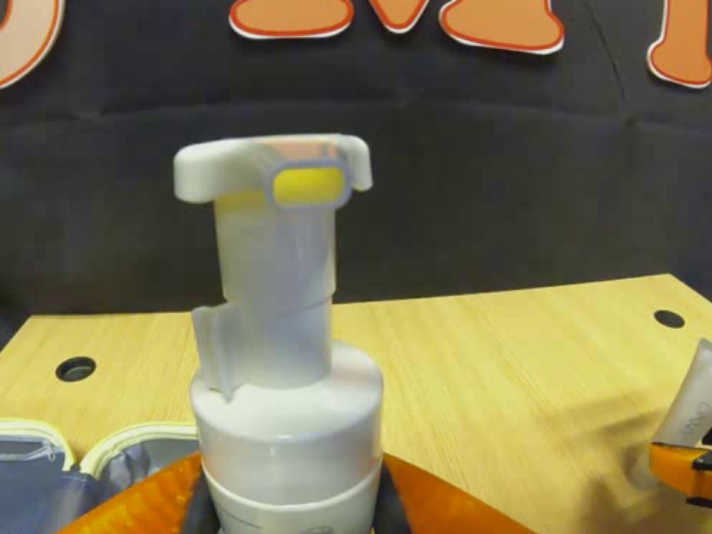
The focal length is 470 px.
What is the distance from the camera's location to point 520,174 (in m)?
0.572

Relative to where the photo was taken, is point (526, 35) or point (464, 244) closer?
point (526, 35)

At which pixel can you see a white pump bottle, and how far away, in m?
(282, 418), 0.091 m

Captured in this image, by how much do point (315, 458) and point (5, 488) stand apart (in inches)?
15.51

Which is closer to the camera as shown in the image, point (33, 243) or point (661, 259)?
point (33, 243)

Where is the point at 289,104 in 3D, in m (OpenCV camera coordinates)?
(-0.069, -0.204, 0.472)

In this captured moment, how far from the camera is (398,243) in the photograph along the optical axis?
605 mm

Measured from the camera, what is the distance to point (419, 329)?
2.008ft

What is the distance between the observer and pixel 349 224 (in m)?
0.580

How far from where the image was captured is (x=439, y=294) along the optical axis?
679mm

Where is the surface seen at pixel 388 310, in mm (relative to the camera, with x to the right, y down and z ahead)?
(47, 71, 655)

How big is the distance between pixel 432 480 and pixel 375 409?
4.3cm

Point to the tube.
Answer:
(704, 392)

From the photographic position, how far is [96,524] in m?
0.082

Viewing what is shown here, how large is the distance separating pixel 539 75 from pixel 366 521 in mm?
557

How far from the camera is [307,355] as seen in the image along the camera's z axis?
96 millimetres

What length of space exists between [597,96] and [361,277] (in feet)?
1.438

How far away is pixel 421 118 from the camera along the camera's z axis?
0.502 meters
